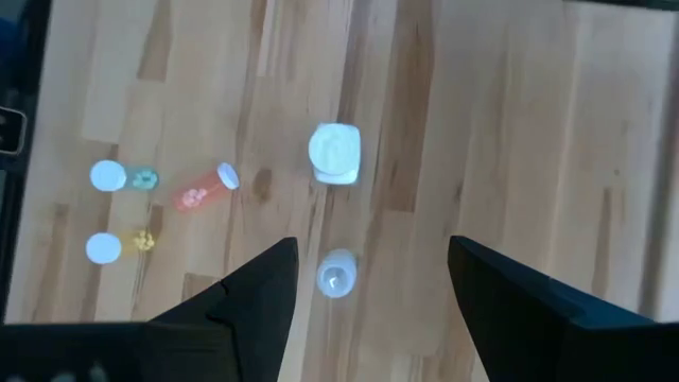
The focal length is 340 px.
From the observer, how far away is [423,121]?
0.340 meters

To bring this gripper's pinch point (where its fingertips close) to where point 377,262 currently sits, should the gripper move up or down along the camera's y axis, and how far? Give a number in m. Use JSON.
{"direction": "down", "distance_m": 0.051}

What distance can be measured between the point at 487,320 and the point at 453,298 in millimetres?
276

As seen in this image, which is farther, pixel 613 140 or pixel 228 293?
pixel 613 140

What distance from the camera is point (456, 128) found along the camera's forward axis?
339 mm

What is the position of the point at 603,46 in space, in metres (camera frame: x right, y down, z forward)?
(0.251, -0.144, 0.334)

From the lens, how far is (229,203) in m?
0.347

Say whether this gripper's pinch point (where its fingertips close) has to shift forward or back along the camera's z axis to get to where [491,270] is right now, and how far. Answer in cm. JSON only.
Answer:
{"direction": "back", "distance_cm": 2.9}

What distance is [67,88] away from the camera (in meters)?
0.354

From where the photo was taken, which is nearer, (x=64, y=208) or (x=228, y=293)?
(x=228, y=293)

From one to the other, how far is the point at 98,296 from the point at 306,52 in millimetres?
329

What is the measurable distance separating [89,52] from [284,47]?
20.5cm

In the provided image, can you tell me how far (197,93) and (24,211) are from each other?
21.9 cm

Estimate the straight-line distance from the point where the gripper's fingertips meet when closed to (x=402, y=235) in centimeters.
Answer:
23.7

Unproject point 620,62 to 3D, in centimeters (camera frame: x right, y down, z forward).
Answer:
(26.8, -12.8, 33.4)

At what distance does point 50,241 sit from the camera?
1.157ft

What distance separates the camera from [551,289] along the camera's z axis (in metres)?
0.070

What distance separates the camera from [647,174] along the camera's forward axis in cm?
33.3

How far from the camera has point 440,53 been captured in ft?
1.116

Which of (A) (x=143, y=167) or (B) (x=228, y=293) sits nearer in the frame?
(B) (x=228, y=293)

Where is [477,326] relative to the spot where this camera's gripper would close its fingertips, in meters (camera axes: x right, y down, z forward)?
(0.024, 0.016, -0.020)

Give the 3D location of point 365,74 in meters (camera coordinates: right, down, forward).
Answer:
(0.018, -0.117, 0.343)

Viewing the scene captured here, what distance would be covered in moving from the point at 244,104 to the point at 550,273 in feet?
1.139

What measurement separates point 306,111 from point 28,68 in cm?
29.3

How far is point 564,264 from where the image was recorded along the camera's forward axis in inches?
13.23
